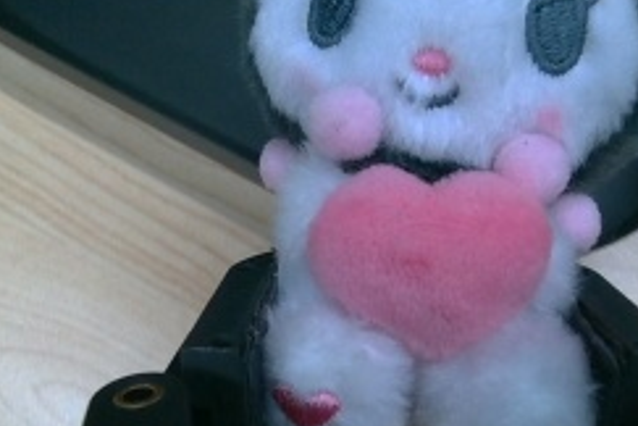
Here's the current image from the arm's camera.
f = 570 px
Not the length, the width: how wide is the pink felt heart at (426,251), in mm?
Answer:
25
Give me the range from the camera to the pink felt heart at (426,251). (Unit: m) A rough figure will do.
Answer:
0.06
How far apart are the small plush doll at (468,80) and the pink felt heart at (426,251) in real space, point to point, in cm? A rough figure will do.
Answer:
2
